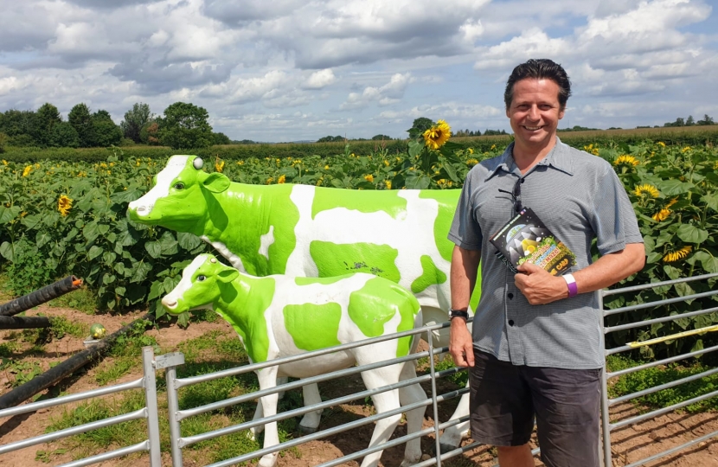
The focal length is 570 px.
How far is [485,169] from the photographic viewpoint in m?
2.80

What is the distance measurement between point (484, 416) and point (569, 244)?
37.8 inches

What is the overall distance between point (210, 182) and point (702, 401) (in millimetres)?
4818

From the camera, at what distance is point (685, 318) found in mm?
5910

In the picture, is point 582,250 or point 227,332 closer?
point 582,250

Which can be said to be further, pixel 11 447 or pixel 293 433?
pixel 293 433

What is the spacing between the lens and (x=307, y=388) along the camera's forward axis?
15.7 feet

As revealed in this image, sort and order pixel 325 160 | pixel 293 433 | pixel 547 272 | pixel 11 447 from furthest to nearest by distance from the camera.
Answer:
pixel 325 160 > pixel 293 433 > pixel 547 272 > pixel 11 447

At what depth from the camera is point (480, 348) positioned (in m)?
2.80

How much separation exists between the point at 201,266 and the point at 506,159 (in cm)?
225

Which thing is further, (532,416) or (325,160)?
(325,160)

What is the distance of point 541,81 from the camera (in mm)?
2521

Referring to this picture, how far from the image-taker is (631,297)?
6.35 metres

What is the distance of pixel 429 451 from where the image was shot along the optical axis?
14.8ft

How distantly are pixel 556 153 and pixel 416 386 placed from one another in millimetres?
2143

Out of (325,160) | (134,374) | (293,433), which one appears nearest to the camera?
(293,433)

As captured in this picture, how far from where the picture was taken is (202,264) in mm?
3957

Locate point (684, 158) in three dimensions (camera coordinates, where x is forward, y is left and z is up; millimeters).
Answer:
(11102, -6366, 1462)

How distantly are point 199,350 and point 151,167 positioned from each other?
514cm

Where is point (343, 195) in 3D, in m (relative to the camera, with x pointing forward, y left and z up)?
(4.54, 0.12, 0.31)

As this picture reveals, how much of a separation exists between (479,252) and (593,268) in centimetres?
65

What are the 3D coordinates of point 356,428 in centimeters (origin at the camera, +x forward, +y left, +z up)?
(492, 2, -169)

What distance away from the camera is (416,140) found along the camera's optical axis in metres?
7.10
